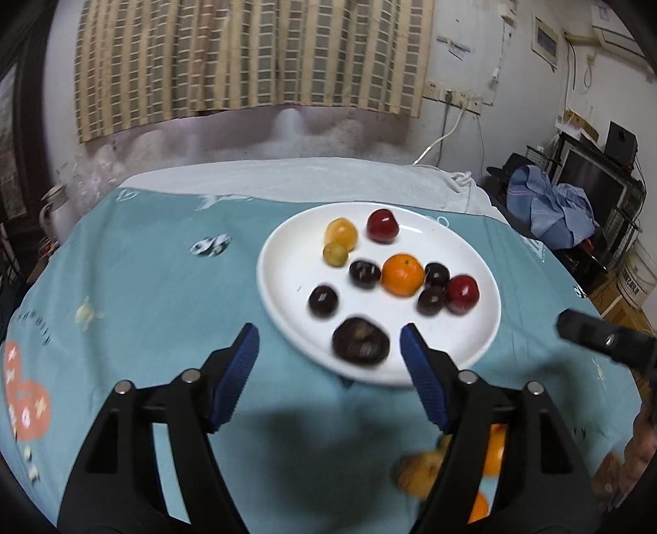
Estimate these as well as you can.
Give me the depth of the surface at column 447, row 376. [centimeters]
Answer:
Approximately 7.4 cm.
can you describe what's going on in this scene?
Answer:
a two-fingered gripper is reaching toward a round white plate of small fruits, set on a teal printed cloth. the fruits are a mix of dark, red, orange and yellowish ones, and a few more orange and yellow items sit on the cloth near the gripper. behind it is a cluttered room with a patterned curtain, a metal jug on the left and a blue cloth draped on the right.
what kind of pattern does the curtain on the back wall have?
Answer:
vertical stripes with small dark rectangles
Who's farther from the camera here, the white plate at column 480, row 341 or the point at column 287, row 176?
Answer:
It would be the point at column 287, row 176.
